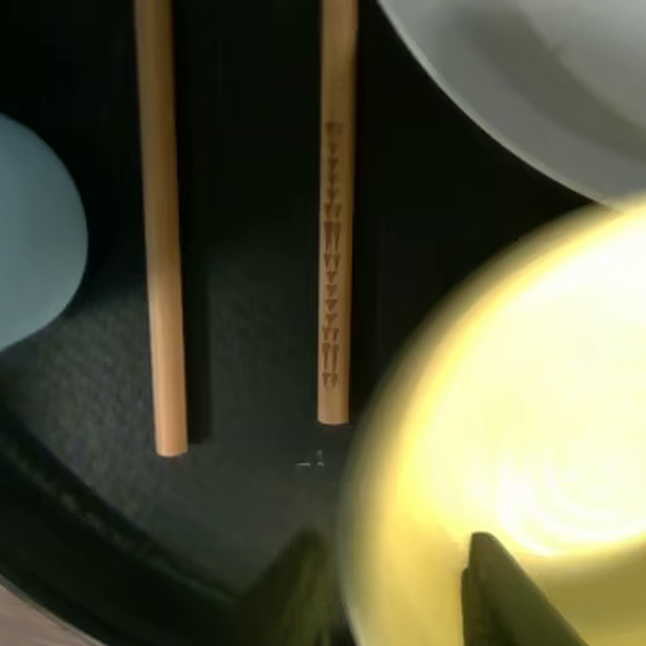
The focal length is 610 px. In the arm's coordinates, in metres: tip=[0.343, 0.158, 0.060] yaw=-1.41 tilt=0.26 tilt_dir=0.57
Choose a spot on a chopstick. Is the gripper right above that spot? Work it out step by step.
Chopstick: at (147, 29)
Going straight down, the gripper lands at: (419, 429)
Gap right in the image ≈ -0.064 m
Gap up in the image ≈ 0.097 m
Image right, in the arm's axes = (cos(yaw), sin(yaw)) = (cos(-1.41), sin(-1.41)) = (0.160, -0.987)
Image up, in the arm's axes = (-sin(yaw), cos(yaw)) = (0.987, 0.160)
Move = gap right × image right + gap up × image up = -0.064 × (0.160, -0.987) + 0.097 × (0.987, 0.160) = (0.085, 0.079) m
New position = tip + move = (0.343, 0.158) + (0.085, 0.079) = (0.428, 0.237) m
Length of the move = √(0.085² + 0.079²) = 0.116 m
Lined up (within 0.02 m)? 0.116 ≥ 0.02, so no
